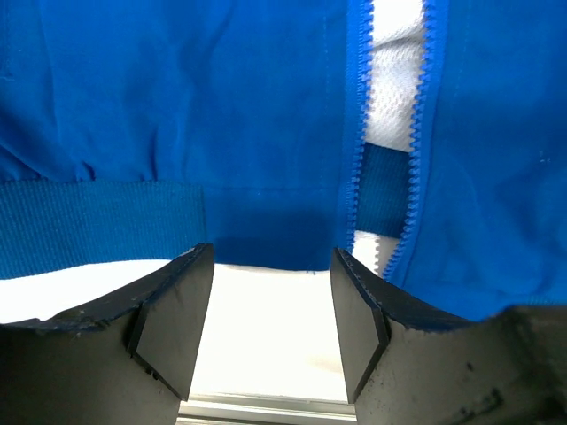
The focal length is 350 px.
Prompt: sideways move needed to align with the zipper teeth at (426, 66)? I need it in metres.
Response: right 0.058 metres

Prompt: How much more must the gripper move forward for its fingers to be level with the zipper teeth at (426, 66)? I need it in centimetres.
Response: 4.1 centimetres

